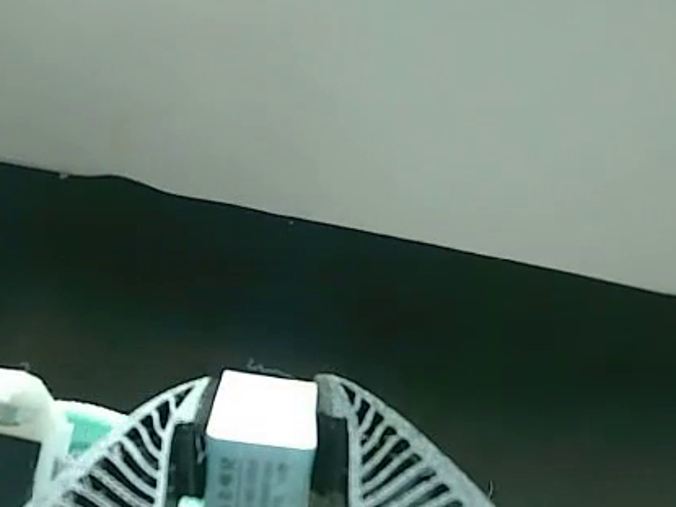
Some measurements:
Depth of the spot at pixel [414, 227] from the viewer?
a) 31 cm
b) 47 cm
b
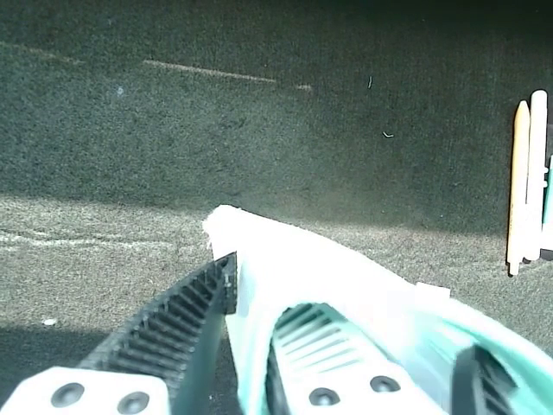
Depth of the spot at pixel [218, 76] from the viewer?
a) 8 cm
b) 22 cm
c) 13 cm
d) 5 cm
b
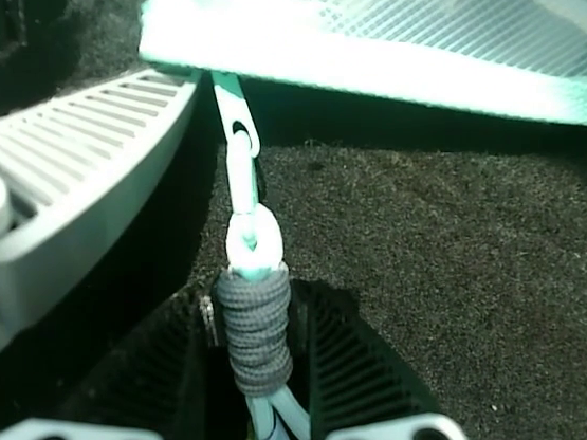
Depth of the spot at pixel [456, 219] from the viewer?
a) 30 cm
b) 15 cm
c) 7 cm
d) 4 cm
b
